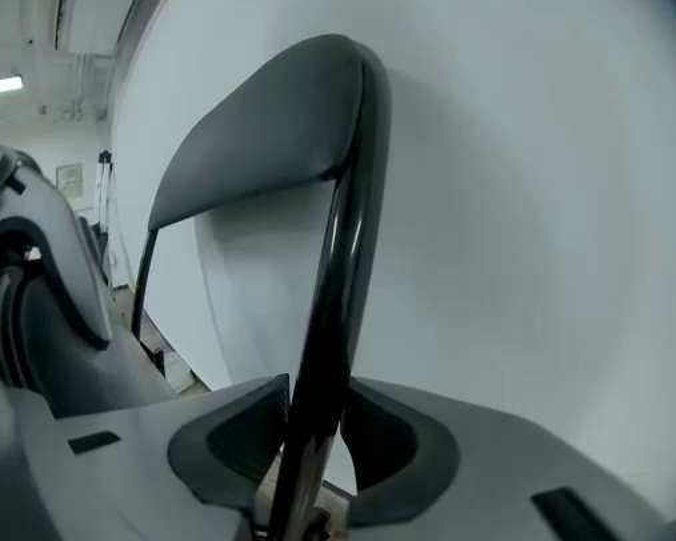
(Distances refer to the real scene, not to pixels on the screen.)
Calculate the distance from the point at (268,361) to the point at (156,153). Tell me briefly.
Best guess: 0.674 m.
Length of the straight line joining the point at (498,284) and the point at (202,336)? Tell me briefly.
0.745 m
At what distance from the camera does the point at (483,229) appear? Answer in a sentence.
The point at (483,229) sits about 0.165 m away.
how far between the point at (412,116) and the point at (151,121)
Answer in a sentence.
That's roughly 0.787 m.
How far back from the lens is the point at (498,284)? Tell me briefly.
Roughly 0.170 m.
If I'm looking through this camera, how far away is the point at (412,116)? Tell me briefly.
Maybe 0.160 m.
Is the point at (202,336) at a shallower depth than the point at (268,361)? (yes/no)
No.
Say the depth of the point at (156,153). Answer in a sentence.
I'd say 0.411 m.
